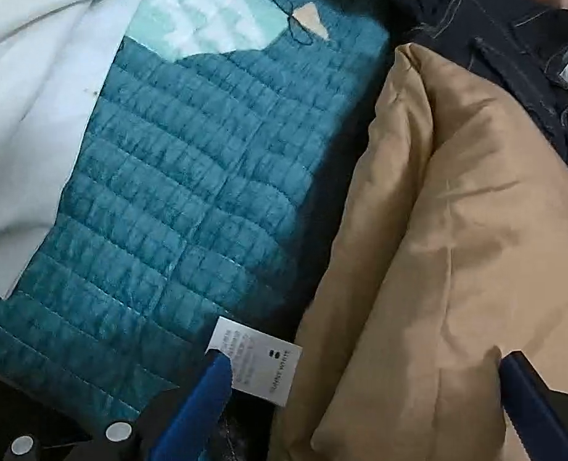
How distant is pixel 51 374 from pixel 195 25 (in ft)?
0.586

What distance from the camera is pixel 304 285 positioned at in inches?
6.32

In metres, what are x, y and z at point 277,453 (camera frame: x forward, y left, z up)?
(0.126, 0.006, -0.084)

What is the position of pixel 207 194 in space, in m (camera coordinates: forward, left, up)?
(0.159, 0.033, 0.015)

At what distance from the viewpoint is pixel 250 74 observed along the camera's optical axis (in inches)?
7.31

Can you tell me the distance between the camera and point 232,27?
190 mm

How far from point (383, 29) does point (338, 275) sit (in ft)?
0.612

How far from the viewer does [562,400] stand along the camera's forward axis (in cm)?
6.8

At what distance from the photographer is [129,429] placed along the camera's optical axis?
2.85 inches

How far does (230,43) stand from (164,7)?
0.047 m

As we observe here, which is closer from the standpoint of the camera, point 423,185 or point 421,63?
point 423,185

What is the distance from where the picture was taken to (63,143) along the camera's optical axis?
138mm

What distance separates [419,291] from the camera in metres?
0.116

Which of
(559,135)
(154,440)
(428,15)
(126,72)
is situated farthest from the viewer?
(559,135)

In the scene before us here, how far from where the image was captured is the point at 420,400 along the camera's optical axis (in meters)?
0.100

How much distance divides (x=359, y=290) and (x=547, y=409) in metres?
0.086

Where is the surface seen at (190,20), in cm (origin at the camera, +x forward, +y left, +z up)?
(18.2, 5.7, 11.4)

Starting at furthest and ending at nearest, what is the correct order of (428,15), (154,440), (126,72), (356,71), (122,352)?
1. (428,15)
2. (356,71)
3. (126,72)
4. (122,352)
5. (154,440)

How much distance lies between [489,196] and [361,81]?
0.374 feet

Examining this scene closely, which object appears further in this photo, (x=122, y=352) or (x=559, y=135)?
(x=559, y=135)

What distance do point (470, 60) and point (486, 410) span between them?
278 mm

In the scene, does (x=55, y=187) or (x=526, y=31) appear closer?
(x=55, y=187)

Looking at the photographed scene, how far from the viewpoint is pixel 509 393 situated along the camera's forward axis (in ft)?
0.296
